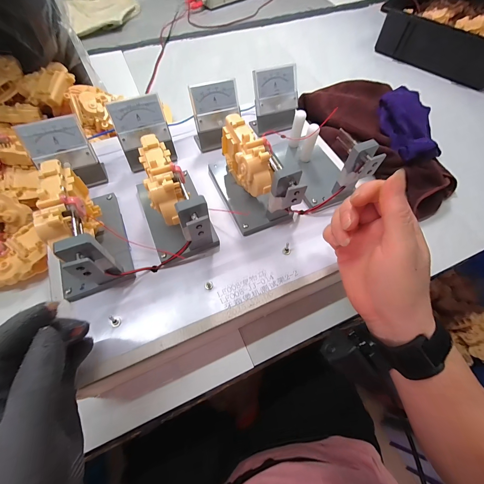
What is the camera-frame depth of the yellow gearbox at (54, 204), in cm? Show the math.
Edge pixels: (51, 159), (51, 245)
Physical size parallel to the image plane ≈ 8.5 cm
Apparent size = 245 - 159 = 86 px
Focal length ≈ 250 px
Depth = focal length · physical size / apparent size = 250 · 8.5 / 86 = 24.7 cm
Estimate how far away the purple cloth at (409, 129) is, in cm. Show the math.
Edge pixels: (397, 87), (415, 161)
Physical size parallel to the image plane ≈ 13.4 cm
Apparent size = √((415 - 397)² + (161 - 87)²) = 76 px
Depth = focal length · physical size / apparent size = 250 · 13.4 / 76 = 44.1 cm
